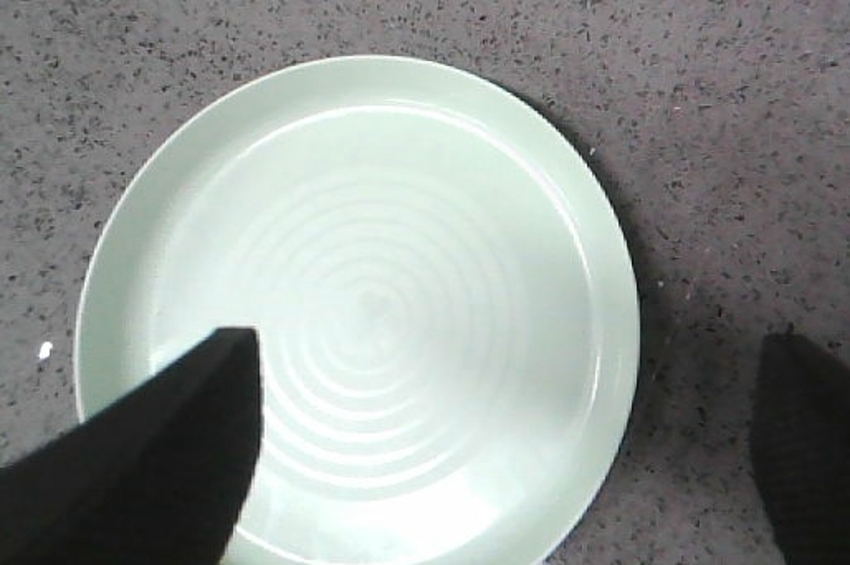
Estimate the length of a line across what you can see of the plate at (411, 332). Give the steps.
True span ≈ 18.6 cm
Endpoints: (75, 332), (640, 332)
Span in the image = 640 - 75 = 565 px
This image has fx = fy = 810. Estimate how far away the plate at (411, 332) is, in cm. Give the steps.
Distance = focal length × true span / span in the image = 810 × 18.6 / 565 = 26.7 cm
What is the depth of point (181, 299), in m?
0.29
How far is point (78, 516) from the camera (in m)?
0.07
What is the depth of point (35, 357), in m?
0.28
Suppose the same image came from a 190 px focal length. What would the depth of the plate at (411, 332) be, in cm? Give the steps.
Distance = focal length × true span / span in the image = 190 × 18.6 / 565 = 6.3 cm
